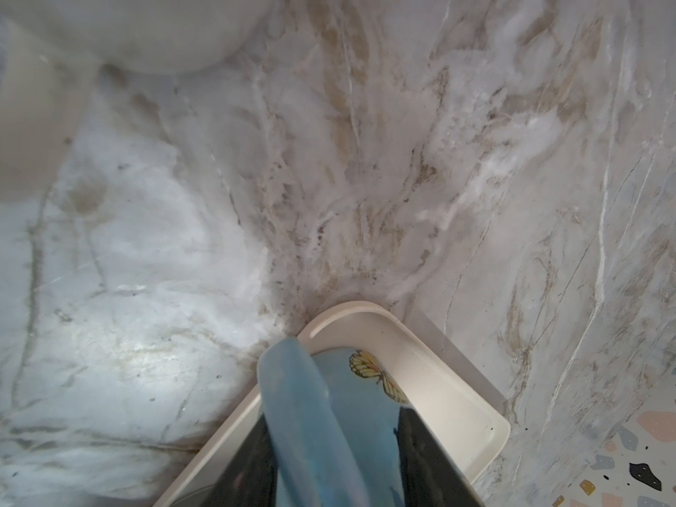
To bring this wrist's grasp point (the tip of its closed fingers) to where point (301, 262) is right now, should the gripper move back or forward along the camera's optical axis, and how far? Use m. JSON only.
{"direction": "forward", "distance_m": 0.042}

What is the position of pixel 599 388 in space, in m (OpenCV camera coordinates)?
(0.348, 0.168, 0.367)

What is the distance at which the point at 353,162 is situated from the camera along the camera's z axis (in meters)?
0.13

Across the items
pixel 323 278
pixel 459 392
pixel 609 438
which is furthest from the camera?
pixel 609 438

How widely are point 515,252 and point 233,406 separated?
0.658 ft

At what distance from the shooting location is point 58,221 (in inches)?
3.77

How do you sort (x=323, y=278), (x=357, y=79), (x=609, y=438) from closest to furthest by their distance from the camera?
(x=357, y=79)
(x=323, y=278)
(x=609, y=438)

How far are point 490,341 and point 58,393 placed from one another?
25.9 centimetres

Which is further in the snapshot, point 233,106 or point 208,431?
point 208,431

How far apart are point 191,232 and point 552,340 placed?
315mm

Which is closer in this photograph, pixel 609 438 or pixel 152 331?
pixel 152 331

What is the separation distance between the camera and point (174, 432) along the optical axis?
5.50 inches

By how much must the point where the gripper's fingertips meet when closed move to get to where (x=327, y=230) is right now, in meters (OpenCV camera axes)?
(-0.006, -0.063, 0.041)

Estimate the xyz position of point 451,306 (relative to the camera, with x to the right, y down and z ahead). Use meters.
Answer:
(0.076, 0.034, 0.190)

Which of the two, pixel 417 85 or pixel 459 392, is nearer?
pixel 417 85

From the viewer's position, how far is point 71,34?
0.08 m

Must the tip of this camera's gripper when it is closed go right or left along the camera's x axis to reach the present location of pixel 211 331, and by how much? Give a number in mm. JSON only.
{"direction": "left", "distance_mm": 59}

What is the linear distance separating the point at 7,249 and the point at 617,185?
347mm

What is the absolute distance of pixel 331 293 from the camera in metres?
0.15

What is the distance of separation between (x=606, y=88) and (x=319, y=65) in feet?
0.60

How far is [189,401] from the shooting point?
0.450ft

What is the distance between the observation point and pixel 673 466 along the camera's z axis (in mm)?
476

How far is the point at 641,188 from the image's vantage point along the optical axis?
23.2cm

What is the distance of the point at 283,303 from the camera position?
0.455 ft

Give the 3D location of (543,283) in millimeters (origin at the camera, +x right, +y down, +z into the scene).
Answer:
(164, 23, 225)

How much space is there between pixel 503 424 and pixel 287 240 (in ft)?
0.91

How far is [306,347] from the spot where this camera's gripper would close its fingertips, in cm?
5.4
